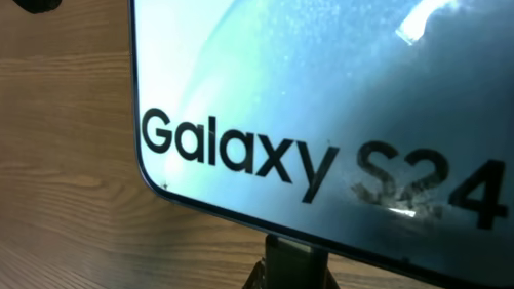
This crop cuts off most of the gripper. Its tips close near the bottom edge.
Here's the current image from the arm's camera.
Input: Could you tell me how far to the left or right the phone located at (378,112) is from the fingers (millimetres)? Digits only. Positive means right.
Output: 11
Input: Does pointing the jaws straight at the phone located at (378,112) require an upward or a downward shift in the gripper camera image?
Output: up
